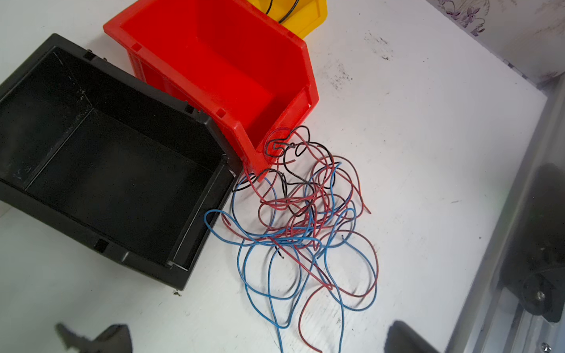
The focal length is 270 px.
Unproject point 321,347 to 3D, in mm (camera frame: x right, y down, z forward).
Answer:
(36, 150, 249)

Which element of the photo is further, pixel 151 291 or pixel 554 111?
pixel 554 111

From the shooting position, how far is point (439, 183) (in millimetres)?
357

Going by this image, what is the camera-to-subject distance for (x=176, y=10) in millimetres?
277

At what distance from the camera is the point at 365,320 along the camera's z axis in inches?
10.63

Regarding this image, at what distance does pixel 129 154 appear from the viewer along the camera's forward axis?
0.841ft

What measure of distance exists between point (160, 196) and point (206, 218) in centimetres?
7.2

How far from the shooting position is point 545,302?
32.2 centimetres

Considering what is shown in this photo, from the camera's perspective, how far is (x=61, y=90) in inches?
8.78

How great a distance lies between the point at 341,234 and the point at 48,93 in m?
0.302

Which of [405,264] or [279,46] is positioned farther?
[405,264]

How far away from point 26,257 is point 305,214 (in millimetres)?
255

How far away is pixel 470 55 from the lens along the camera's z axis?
1.535 ft

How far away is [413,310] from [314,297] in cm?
10.9

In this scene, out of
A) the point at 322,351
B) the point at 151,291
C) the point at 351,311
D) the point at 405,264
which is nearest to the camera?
the point at 151,291

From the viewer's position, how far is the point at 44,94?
0.678 ft

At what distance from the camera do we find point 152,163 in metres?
0.260

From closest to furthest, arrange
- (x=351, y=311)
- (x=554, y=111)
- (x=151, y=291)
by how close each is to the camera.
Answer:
(x=151, y=291), (x=351, y=311), (x=554, y=111)

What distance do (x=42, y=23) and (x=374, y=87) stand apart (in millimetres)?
412

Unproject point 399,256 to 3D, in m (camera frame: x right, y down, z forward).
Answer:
(0.128, 0.083, 0.306)

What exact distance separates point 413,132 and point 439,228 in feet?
0.398

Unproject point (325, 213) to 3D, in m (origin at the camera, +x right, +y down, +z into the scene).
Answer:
(0.043, 0.036, 0.281)
